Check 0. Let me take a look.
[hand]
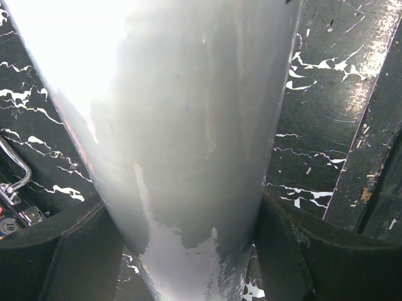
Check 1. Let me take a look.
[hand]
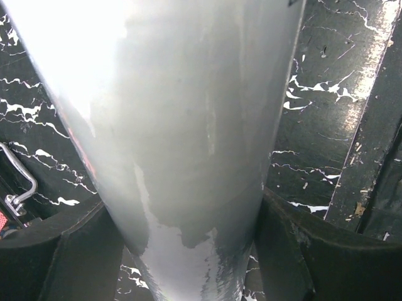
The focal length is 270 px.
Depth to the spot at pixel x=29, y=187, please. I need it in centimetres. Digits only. 38.2
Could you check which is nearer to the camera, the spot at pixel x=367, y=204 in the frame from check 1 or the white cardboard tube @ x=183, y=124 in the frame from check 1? white cardboard tube @ x=183, y=124 in the frame from check 1
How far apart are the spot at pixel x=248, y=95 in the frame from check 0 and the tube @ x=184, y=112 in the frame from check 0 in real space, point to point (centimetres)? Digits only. 1.5
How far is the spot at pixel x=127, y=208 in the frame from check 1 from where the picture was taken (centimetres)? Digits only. 8.4
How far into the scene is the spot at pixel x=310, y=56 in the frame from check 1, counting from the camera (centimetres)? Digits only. 25.6
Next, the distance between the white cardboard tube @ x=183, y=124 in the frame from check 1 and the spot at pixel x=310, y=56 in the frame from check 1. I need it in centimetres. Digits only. 23.7
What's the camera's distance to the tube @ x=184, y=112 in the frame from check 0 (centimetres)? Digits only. 5.9
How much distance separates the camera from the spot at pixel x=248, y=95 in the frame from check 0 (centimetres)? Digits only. 6.2
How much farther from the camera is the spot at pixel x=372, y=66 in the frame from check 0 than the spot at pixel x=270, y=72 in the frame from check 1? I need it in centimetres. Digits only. 16.5
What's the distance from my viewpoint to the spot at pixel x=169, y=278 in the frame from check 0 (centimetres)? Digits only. 11.2
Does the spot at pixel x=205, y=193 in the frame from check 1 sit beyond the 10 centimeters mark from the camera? no
